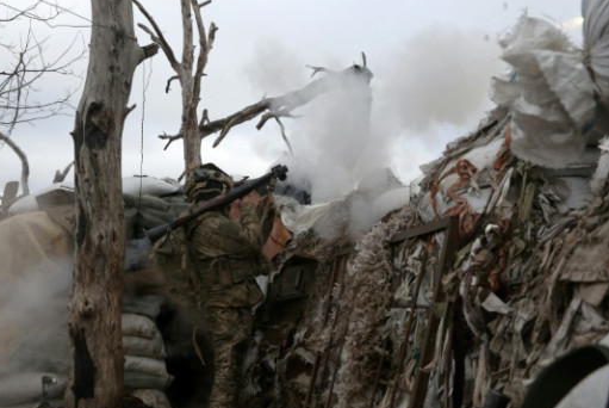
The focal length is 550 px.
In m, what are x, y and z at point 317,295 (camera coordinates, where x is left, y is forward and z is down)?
(-0.12, 5.33, 0.89)

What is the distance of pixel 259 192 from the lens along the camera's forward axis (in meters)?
5.65

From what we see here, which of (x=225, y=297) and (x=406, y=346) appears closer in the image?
(x=406, y=346)

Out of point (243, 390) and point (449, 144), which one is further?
point (243, 390)

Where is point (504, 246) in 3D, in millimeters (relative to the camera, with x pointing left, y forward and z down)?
(-868, 2436, 186)

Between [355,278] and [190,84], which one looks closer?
[355,278]

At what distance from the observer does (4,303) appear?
15.1 ft

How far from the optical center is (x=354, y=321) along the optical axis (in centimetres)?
347

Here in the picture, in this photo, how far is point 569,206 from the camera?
2.43 metres

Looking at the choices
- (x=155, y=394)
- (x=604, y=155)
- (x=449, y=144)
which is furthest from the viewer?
(x=155, y=394)

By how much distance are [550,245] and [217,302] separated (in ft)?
11.7

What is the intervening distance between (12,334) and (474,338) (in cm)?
384

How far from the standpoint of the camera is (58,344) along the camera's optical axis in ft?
15.2

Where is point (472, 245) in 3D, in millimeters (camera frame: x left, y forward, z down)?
(-783, 2609, 194)

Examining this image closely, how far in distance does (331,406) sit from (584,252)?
257cm

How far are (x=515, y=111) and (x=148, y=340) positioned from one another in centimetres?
418

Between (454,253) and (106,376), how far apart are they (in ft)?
6.81

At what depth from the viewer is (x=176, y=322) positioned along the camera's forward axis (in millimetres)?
5642

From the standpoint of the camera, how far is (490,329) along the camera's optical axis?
226 cm

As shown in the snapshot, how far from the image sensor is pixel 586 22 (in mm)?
1572

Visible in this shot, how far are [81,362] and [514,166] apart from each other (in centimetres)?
257

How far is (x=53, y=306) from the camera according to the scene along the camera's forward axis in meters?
4.69

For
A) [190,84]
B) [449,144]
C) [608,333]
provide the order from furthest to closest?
[190,84] > [449,144] > [608,333]
